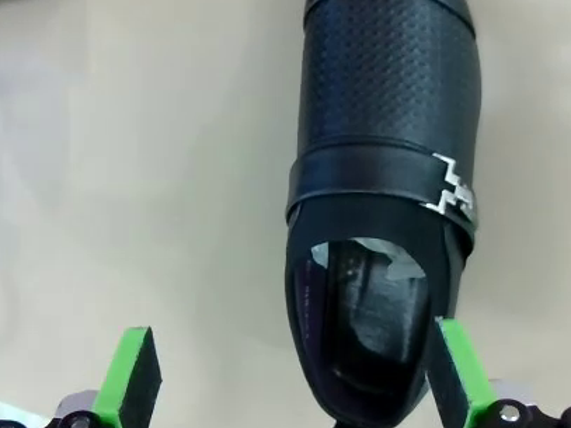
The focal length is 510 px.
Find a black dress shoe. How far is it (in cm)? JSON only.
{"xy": [380, 214], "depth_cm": 19.1}
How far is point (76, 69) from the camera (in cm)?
32.3
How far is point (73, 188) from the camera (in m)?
0.347
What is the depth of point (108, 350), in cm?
37.5
